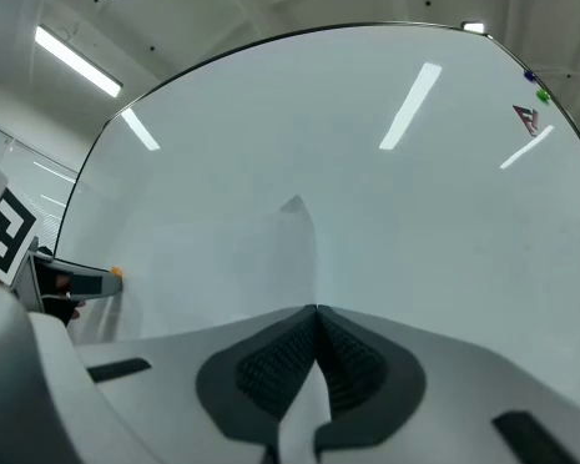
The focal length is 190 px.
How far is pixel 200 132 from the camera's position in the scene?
0.781 ft

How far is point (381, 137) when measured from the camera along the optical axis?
15.1 cm

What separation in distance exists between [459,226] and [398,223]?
5.0 centimetres

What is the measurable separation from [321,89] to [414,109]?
0.116 meters

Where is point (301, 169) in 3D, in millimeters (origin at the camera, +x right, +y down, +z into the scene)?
(10, -58, 166)

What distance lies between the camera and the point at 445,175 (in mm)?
122

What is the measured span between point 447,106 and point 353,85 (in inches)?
4.51

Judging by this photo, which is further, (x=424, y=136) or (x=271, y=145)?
(x=271, y=145)

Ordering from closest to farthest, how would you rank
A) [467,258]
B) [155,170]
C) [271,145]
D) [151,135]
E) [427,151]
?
[467,258] < [427,151] < [271,145] < [155,170] < [151,135]

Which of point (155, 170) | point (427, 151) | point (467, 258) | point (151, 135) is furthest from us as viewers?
point (151, 135)

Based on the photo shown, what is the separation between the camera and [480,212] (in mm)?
105

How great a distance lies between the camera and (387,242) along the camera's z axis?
126 mm

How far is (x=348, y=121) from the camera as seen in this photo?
0.167 metres

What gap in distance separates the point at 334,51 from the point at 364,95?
0.143 m

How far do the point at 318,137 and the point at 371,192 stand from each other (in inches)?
3.13

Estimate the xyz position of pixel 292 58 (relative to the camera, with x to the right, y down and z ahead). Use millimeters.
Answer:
(-5, -291, 242)

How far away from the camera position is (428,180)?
0.126m

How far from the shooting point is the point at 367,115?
163 mm

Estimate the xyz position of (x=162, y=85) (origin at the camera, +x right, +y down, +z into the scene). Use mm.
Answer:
(-379, -401, 401)

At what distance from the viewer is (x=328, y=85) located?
19.3cm

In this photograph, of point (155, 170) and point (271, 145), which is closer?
point (271, 145)

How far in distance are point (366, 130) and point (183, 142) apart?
0.815ft

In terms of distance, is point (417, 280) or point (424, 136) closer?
point (417, 280)
